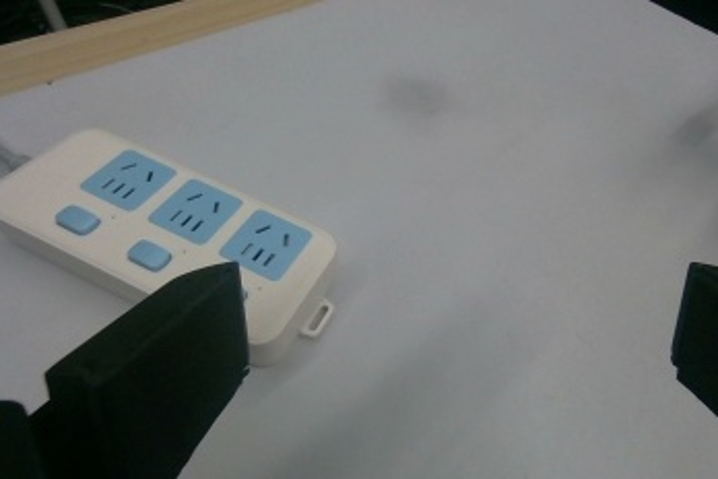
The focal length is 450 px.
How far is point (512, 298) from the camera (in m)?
0.265
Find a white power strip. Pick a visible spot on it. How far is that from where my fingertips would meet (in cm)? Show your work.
Where the fingertips would meet: at (457, 277), depth ≈ 11.4 cm
White power strip: at (124, 217), depth ≈ 22.0 cm
Forward = object depth - fingertip depth = 22.0 - 11.4 = 10.6 cm
Right of the fingertips ≈ -15.5 cm
Down from the fingertips ≈ -2.2 cm
Distance = √(forward² + right² + down²) = √(10.6² + (-15.5)² + (-2.2)²) = 18.9 cm
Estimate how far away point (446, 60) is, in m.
0.399
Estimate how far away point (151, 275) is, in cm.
20.5
